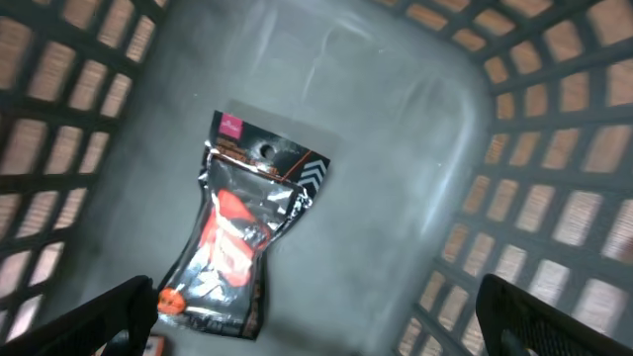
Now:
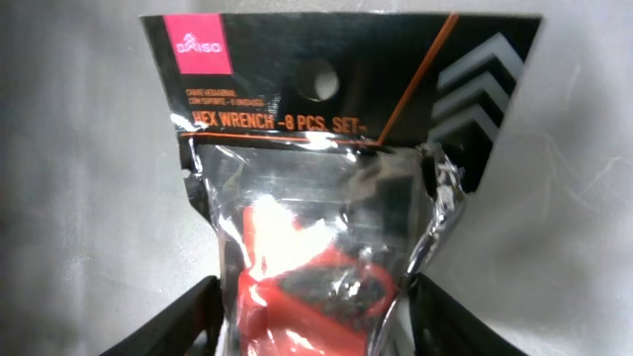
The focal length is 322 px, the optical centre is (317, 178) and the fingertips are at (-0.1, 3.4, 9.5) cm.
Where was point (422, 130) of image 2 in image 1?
[296, 180]
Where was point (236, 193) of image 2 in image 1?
[219, 182]
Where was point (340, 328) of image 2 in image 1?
[245, 245]
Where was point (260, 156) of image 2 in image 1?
[233, 170]
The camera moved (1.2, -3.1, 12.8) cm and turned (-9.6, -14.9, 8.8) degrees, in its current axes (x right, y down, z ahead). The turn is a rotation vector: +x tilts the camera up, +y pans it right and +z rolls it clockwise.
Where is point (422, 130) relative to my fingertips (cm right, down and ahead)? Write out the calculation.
Match in image 1: (296, 180)
Lens distortion: small
Corrected for the turn = (296, 180) rotated by (9.6, 14.9, -8.8) degrees = (377, 122)
Shift in x = 377 - 422 = -45 px
Pixels from centre = 377 - 317 = 60 px
Depth = (focal length × move right - pixels from centre × move ahead) / shift = (322 × 1.2 - 60 × 12.8) / (-45) = (386.4 - 768) / (-45) = -381.6 / (-45) = 8.5 cm
Right of the camera = (x - centre x) × depth / focal length = (422 - 317) × 8.5 / 322 = 2.8 cm
Down from the camera = (y - centre y) × depth / focal length = (130 - 178) × 8.5 / 322 = -1.3 cm
Offset = (right, down, depth) - fingertips = (2.8, -1.3, 8.5) - (-0.1, 3.4, 9.5) = (2.9, -4.7, -1.0) cm
If I closed now, would that point be between the fingertips? no
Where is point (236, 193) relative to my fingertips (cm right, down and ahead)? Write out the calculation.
Match in image 1: (219, 182)
Lens distortion: small
Corrected for the turn = (219, 182) rotated by (9.6, 14.9, -8.8) degrees = (303, 137)
Shift in x = 303 - 236 = 67 px
Pixels from centre = 303 - 317 = -14 px
Depth = (focal length × move right - pixels from centre × move ahead) / shift = (322 × 1.2 - (-14) × 12.8) / 67 = (386.4 - (-179.2)) / 67 = 565.6 / 67 = 8.4 cm
Right of the camera = (x - centre x) × depth / focal length = (236 - 317) × 8.4 / 322 = -2.1 cm
Down from the camera = (y - centre y) × depth / focal length = (193 - 178) × 8.4 / 322 = 0.4 cm
Offset = (right, down, depth) - fingertips = (-2.1, 0.4, 8.4) - (-0.1, 3.4, 9.5) = (-2.0, -3.0, -1.1) cm
If I closed now, would that point be between the fingertips? no
